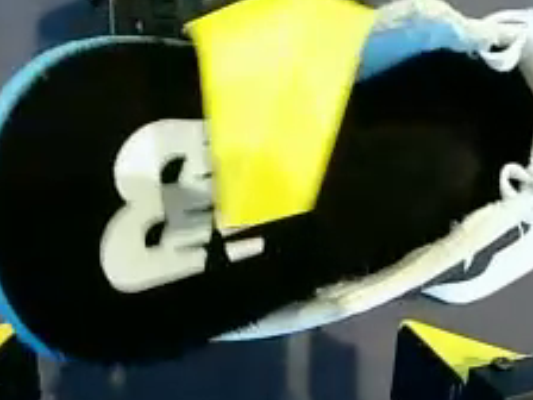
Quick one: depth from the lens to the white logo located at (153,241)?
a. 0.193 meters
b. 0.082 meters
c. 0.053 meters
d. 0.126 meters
b.
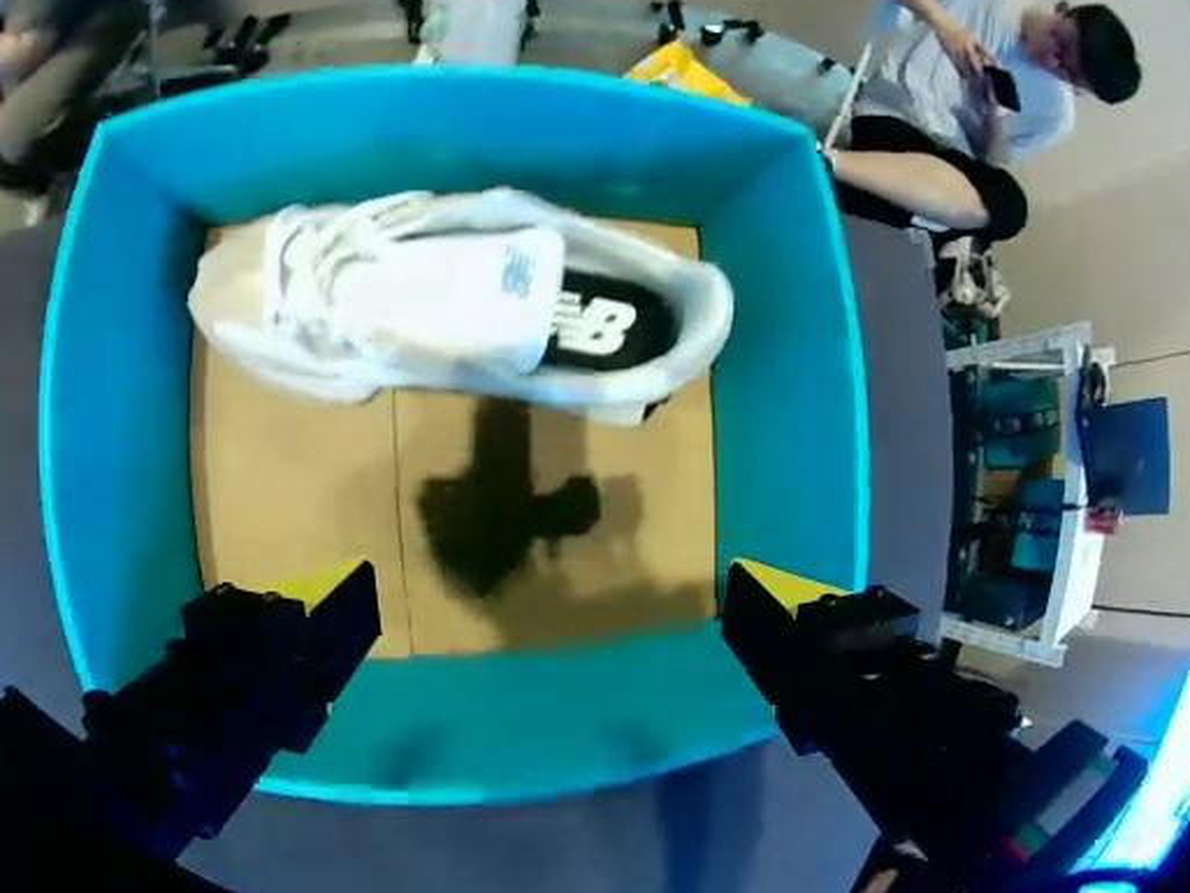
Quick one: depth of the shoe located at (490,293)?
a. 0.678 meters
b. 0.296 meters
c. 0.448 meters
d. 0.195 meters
d.
